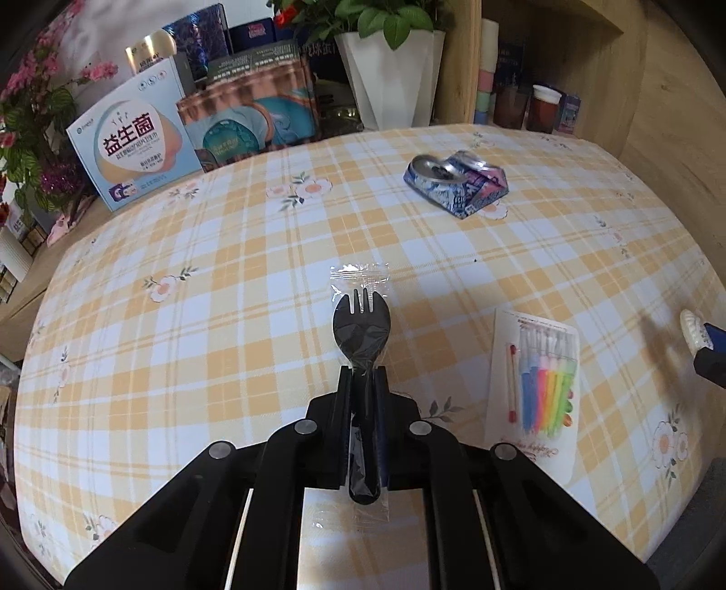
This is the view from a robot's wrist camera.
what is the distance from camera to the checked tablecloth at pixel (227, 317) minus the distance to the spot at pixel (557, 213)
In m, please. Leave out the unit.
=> -0.049
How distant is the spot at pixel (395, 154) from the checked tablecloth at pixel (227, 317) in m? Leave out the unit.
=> 0.264
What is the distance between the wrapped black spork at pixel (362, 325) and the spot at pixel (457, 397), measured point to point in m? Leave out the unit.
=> 0.068
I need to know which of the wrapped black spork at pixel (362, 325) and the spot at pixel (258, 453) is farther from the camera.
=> wrapped black spork at pixel (362, 325)
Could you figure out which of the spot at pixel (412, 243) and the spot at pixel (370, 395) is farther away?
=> spot at pixel (412, 243)
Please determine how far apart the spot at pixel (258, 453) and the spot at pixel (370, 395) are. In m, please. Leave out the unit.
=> 0.052
